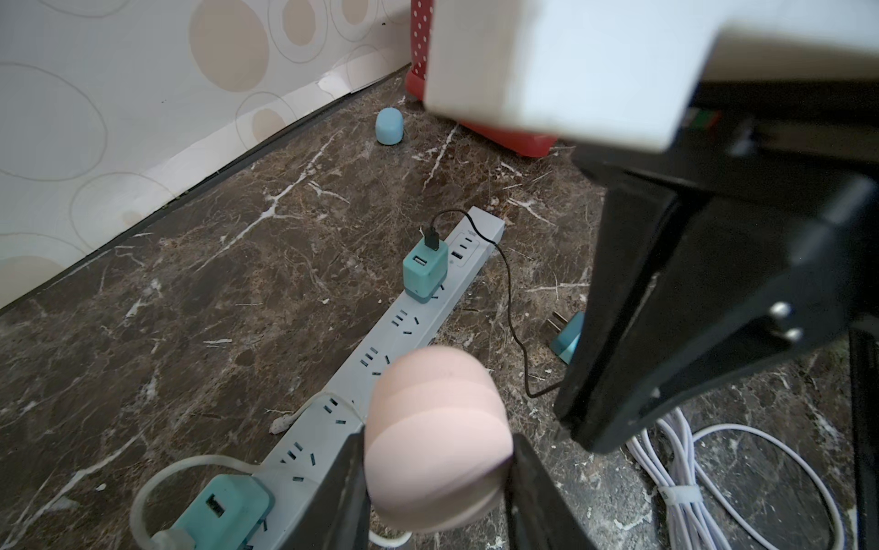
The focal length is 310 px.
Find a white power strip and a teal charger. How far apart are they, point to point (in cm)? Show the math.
White power strip: at (297, 463), depth ≈ 22.0 cm
Teal charger: at (425, 264), depth ≈ 25.8 cm
Offset in the image plane ≈ 16.2 cm
Depth offset = 25.8 − 22.0 = 3.8 cm
Distance = √(offset in the image plane² + depth offset²) = √(16.2² + 3.8²) = 16.6 cm
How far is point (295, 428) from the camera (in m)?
0.23
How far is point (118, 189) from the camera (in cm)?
38.0
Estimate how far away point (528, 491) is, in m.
0.07
